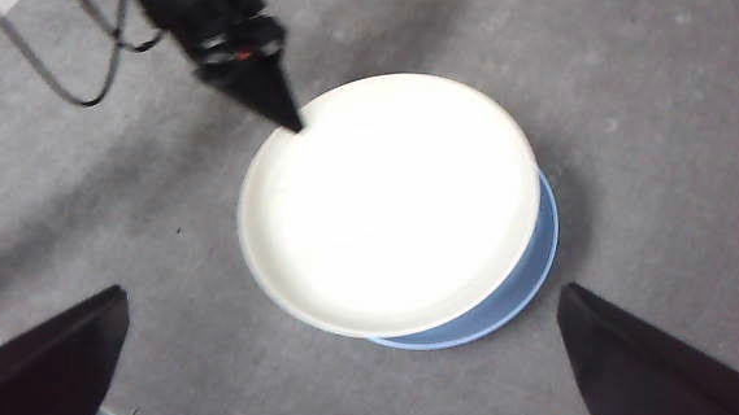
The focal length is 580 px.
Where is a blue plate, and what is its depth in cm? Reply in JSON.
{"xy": [512, 295], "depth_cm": 40.6}
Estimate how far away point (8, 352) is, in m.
0.093
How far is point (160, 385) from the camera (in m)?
0.450
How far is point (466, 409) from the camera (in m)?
0.387
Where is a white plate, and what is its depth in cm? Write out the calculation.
Location: (386, 217)
Endpoints: (240, 243), (535, 169)
Size in pixels = sqrt((535 - 240)^2 + (243 - 169)^2) = 304 px
Actual size: about 19.2 cm
Depth = focal length * actual size / size in pixels = 580 * 19.2 / 304 = 36.6 cm
